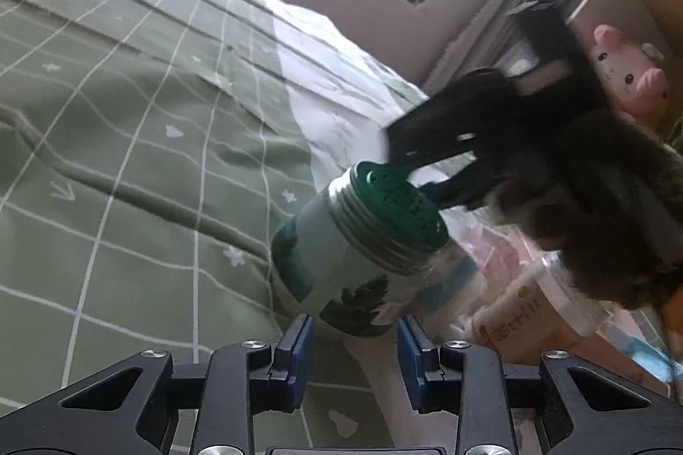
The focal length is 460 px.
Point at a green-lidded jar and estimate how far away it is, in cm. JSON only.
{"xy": [350, 259], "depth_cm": 21.9}
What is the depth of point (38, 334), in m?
0.127
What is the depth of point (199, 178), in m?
0.268
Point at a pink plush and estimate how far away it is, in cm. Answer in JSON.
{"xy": [634, 83], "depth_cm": 130.3}
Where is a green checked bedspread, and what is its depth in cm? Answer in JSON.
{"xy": [97, 121], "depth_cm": 23.5}
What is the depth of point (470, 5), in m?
2.117
